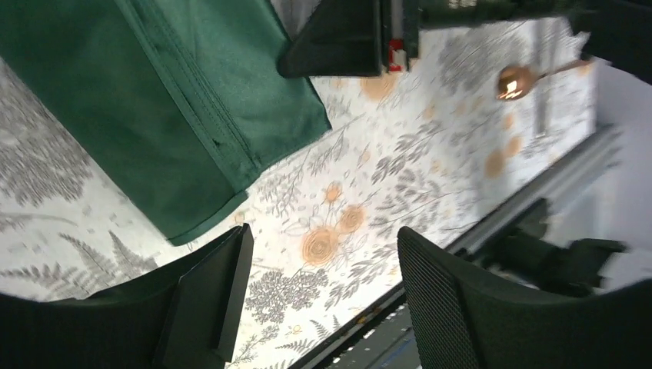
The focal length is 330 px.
Query: gap between jaw tips and the dark green satin-like cloth napkin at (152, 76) (centimetres)?
Result: 15.4cm
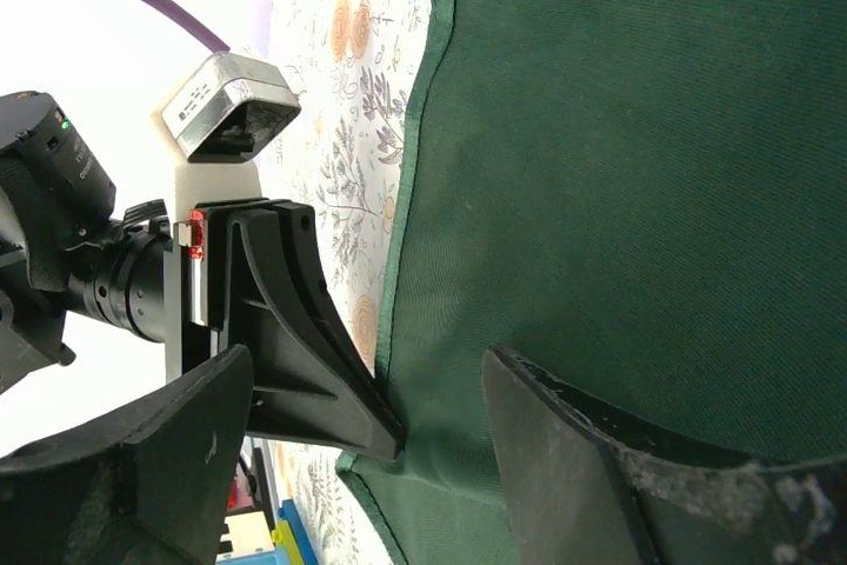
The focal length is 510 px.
Query: gap between jaw tips and the cloth at (629, 228) (centimetres)?
Result: 7.6cm
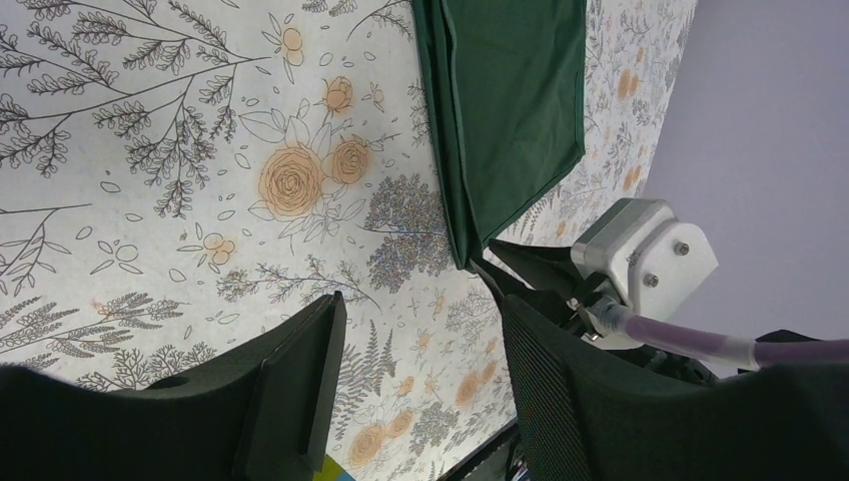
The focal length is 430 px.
Query: gap between jaw tips and the cloth at (503, 45) (centimetres)?
Result: 25.8cm
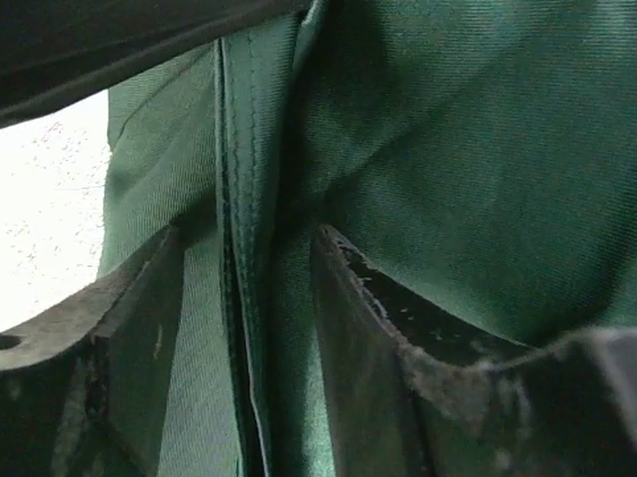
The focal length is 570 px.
Query: gap between jaw tips and the cloth at (521, 105) (centimetres)?
Result: 7.3cm
